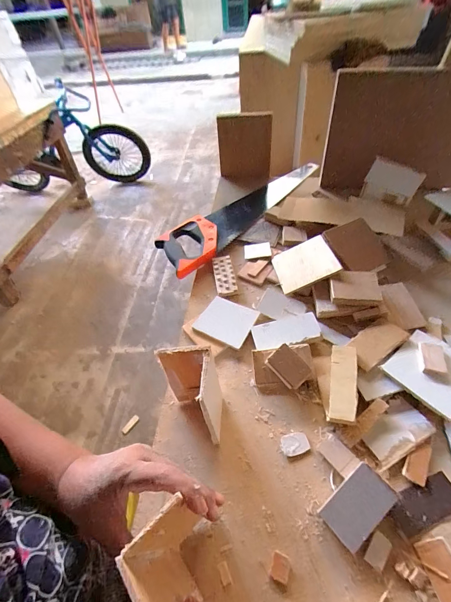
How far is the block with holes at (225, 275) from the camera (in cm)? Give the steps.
Edge pixels: (221, 256), (228, 296)
Real size ≈ 7.7 cm
Apparent size = √((228 − 221)² + (296 − 256)²) = 41 px
Focal length ≈ 300 px
Distance from the camera = focal length × real size / apparent size = 300 × 7.7 / 41 = 56.3 cm
